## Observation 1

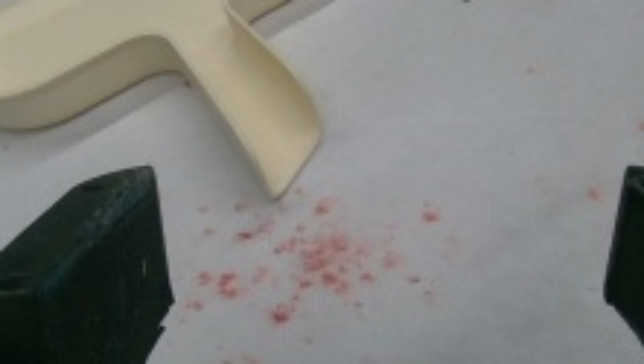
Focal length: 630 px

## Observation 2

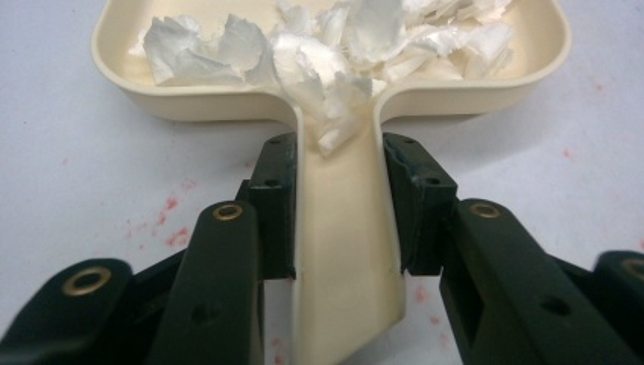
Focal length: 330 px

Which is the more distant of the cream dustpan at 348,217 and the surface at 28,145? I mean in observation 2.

The surface at 28,145.

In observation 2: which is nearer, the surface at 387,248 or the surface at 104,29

The surface at 387,248.

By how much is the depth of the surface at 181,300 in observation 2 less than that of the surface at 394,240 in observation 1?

12.7 centimeters.

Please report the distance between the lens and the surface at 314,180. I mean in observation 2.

10.3 centimeters.

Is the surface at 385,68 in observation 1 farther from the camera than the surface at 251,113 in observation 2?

Yes.

